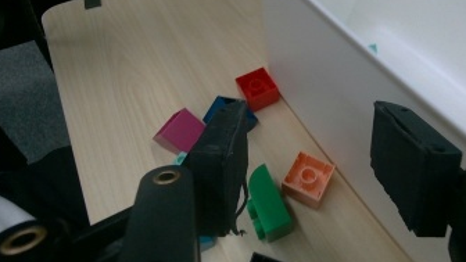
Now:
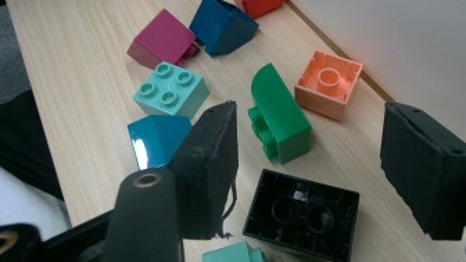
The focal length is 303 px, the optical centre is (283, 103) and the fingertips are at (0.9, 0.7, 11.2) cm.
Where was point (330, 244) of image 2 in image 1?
out of view
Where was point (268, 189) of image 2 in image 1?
out of view
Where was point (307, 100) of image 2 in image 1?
[290, 192]
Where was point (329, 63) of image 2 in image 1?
[309, 163]
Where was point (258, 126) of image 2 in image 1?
[252, 215]
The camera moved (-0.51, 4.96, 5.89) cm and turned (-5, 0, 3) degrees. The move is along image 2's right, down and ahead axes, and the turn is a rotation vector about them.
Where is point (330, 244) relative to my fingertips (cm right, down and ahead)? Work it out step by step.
Same point in image 1: out of view, so can't triangulate
Depth by eye ≈ 13.3 cm
Right of the camera = (x − centre x) × depth ÷ focal length = (330 − 283) × 13.3 ÷ 303 = 2.1 cm
Down from the camera = (y − centre y) × depth ÷ focal length = (244 − 103) × 13.3 ÷ 303 = 6.2 cm
Offset = (right, down, depth) − fingertips = (2.1, 6.2, 13.3) − (0.9, 0.7, 11.2) = (1.2, 5.5, 2.1) cm
Between the fingers? no
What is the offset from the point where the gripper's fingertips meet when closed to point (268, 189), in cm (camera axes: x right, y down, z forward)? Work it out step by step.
Same point in image 1: out of view, so can't triangulate
Depth by eye ≈ 14.5 cm
Right of the camera = (x − centre x) × depth ÷ focal length = (268 − 283) × 14.5 ÷ 303 = -0.7 cm
Down from the camera = (y − centre y) × depth ÷ focal length = (189 − 103) × 14.5 ÷ 303 = 4.1 cm
Offset = (right, down, depth) − fingertips = (-0.7, 4.1, 14.5) − (0.9, 0.7, 11.2) = (-1.6, 3.4, 3.3) cm
Between the fingers? no
